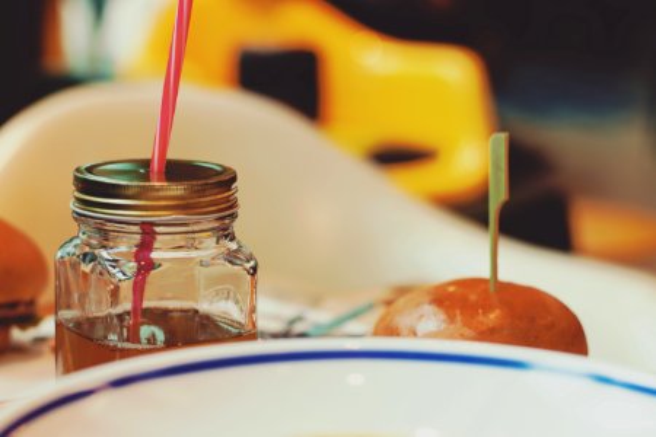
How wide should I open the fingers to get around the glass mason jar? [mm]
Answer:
99 mm
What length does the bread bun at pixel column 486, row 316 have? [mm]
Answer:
85 mm
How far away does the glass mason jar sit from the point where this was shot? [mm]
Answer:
792 mm
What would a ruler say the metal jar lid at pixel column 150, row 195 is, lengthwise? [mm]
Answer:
68 mm
